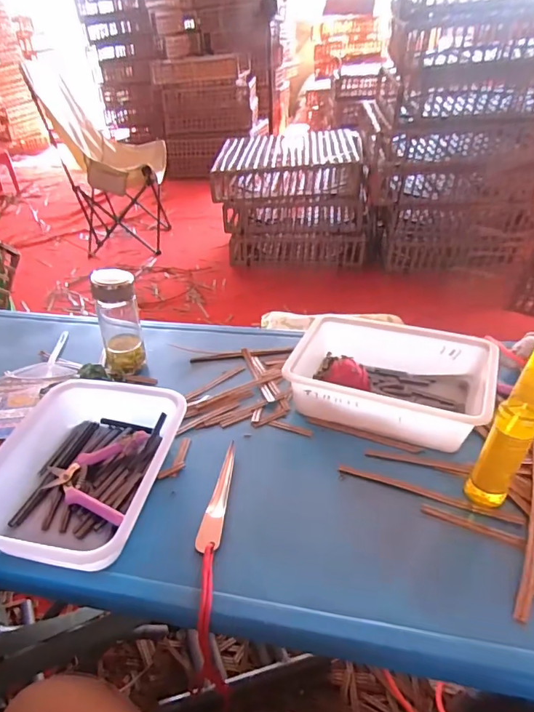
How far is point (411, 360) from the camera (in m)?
0.630
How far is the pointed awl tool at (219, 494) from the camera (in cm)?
56.9
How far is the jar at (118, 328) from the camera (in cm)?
73.6
